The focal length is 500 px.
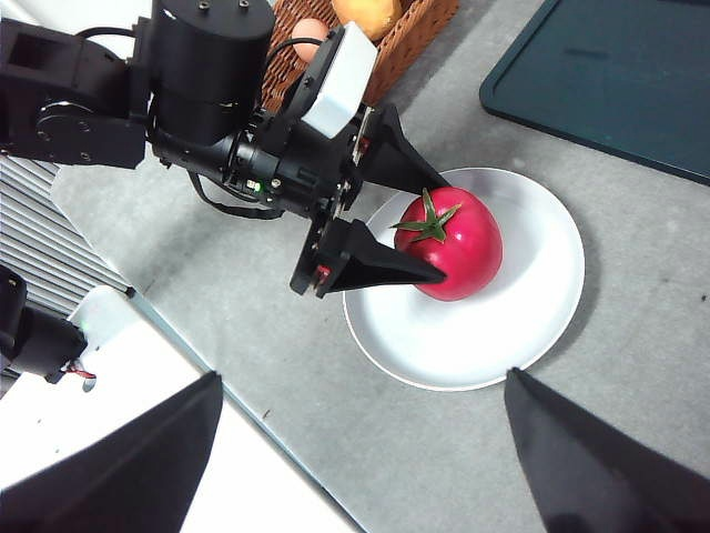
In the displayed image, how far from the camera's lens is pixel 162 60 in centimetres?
23.4

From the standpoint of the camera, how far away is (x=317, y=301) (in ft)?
1.47

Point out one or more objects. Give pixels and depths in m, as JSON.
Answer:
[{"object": "plate", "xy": [531, 299], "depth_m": 0.362}, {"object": "tomato", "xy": [455, 244], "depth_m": 0.327}]

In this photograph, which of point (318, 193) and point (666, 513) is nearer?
point (666, 513)

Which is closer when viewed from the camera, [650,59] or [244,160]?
[244,160]

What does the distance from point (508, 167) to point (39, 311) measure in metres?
0.48

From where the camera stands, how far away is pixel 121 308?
0.55 m

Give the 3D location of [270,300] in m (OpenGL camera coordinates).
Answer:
(-0.088, -0.033, -0.471)

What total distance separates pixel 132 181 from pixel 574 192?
0.54 meters

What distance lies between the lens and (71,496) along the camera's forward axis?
2.80 inches

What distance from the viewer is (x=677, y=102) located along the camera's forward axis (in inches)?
14.90

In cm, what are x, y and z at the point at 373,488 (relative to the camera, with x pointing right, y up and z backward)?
(0.7, -15.9, -35.7)

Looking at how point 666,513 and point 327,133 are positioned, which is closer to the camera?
point 666,513

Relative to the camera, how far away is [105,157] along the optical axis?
27.6cm

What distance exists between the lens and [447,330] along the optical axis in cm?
37.9

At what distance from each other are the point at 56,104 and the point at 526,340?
0.31 metres

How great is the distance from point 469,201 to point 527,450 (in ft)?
0.82

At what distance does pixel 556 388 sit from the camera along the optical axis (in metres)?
0.33
